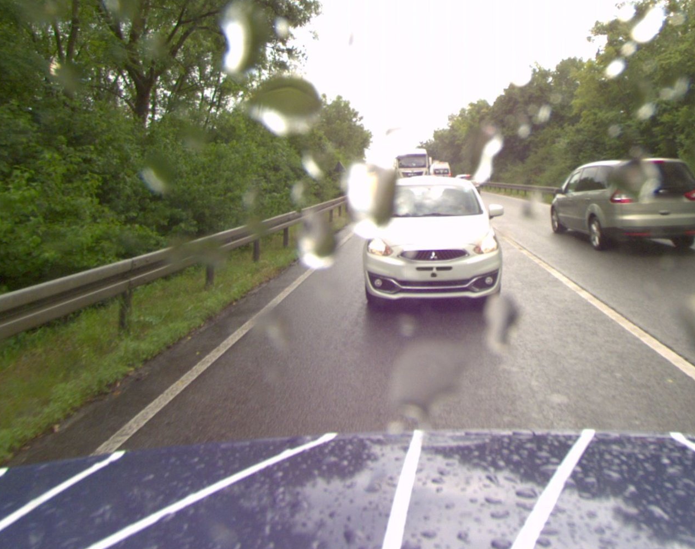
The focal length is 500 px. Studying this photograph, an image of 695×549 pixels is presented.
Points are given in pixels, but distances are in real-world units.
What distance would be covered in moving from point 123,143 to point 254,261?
130 inches

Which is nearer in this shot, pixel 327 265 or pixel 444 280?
pixel 444 280

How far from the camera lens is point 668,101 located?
1889cm

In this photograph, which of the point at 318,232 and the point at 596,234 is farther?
the point at 318,232

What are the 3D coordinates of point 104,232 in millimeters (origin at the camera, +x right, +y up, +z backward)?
(-3241, 642, -7455)

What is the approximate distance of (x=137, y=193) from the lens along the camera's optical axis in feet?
30.0

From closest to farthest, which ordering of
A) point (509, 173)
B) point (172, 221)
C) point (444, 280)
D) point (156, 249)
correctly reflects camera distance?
point (444, 280) < point (156, 249) < point (172, 221) < point (509, 173)

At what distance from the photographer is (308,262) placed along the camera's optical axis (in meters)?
10.1

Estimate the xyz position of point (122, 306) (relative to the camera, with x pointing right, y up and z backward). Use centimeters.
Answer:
(-205, -25, -523)

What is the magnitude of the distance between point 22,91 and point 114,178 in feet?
9.85

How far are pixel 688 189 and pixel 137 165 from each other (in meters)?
9.12

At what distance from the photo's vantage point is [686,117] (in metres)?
17.3

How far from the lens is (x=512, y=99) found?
42.9 meters

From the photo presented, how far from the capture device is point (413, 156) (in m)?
37.0

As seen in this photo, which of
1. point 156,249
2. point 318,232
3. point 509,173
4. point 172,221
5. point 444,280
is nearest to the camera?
point 444,280

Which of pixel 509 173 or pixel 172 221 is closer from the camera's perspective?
pixel 172 221

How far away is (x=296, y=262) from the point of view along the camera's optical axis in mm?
9745

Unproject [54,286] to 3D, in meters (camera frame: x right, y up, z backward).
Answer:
(-3.52, -0.07, -6.92)

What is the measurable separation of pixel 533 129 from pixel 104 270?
41.0m

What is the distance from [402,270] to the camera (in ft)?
17.7

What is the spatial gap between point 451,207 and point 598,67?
21.6 m

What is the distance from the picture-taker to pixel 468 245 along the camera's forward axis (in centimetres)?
589

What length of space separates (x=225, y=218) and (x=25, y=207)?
15.3 feet
